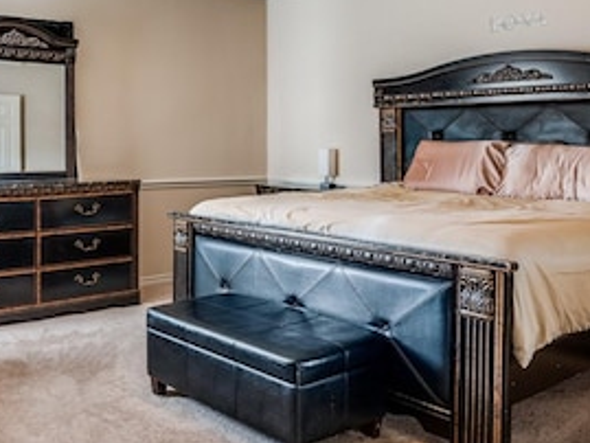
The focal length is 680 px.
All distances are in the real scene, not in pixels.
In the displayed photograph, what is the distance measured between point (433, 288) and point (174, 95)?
3.61 m

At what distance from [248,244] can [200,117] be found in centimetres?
274

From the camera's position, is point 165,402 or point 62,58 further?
point 62,58

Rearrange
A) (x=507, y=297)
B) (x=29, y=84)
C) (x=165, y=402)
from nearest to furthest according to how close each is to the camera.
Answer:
(x=507, y=297), (x=165, y=402), (x=29, y=84)

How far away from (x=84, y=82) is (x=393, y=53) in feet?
8.19

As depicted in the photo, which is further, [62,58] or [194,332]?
[62,58]

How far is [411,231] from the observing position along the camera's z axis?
3011mm

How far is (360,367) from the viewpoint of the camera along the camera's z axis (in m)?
2.80

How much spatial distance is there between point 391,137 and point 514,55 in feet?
3.47

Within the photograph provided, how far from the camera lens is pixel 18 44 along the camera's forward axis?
4.56 m

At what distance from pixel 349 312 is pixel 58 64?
9.97 feet

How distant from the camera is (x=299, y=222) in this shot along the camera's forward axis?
3.39m

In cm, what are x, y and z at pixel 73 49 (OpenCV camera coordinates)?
(-167, -131, 484)

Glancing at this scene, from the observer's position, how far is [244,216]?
3.64 meters

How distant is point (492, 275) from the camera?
269cm

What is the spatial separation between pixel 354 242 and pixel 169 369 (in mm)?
1007

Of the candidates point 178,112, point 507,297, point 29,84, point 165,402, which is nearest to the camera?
point 507,297

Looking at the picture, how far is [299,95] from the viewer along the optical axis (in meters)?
6.34

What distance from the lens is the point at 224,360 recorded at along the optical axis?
9.21 feet

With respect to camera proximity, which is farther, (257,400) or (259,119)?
(259,119)

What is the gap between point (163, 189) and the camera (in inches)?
229

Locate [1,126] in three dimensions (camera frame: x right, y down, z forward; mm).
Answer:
(-2102, -683, 4519)

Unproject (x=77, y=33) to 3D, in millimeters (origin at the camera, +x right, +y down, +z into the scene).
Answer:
(-1699, -1483, 5033)
